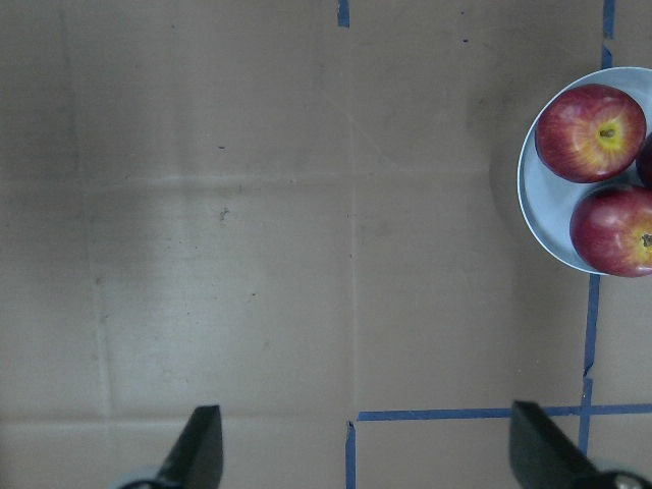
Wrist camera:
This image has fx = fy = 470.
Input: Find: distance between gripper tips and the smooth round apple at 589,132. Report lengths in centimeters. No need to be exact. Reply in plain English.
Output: Right now, the smooth round apple at 589,132 is 31 cm from the gripper tips.
